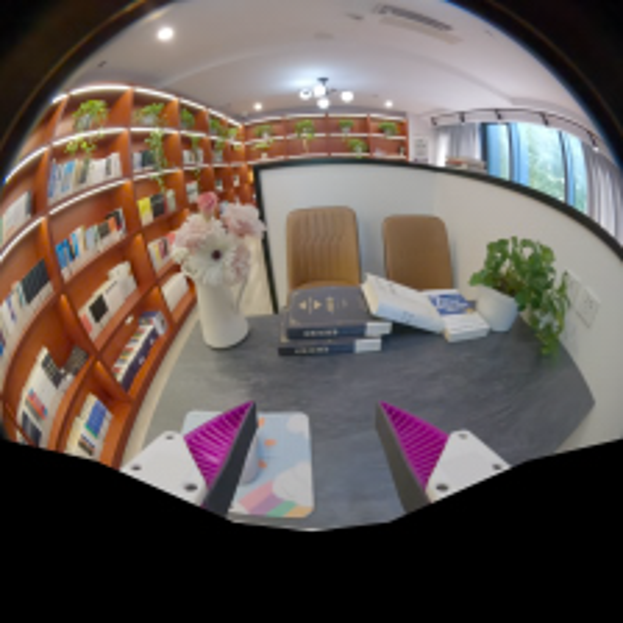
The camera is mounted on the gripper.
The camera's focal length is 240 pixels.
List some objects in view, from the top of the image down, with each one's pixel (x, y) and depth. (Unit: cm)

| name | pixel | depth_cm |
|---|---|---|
| green potted plant | [304, 129] | 353.9 |
| green potted plant | [387, 129] | 344.9 |
| green potted plant | [262, 132] | 355.0 |
| grey curtain | [463, 137] | 256.9 |
| green potted plant | [357, 146] | 368.3 |
| brown chair | [321, 243] | 135.1 |
| brown chair | [415, 246] | 112.5 |
| white book | [385, 298] | 54.1 |
| white plant pot | [499, 310] | 51.4 |
| dark hardcover book | [324, 312] | 57.8 |
| white flower vase | [221, 321] | 56.4 |
| dark hardcover book | [287, 346] | 54.4 |

